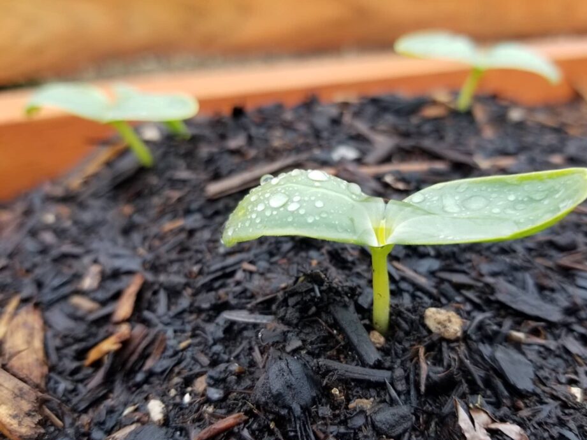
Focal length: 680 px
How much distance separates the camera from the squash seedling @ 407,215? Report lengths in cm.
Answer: 11 cm.
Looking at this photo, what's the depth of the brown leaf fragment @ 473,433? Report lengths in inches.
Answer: 5 in.
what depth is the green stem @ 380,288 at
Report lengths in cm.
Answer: 12 cm.
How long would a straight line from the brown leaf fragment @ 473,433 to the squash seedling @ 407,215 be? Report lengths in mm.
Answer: 41 mm.
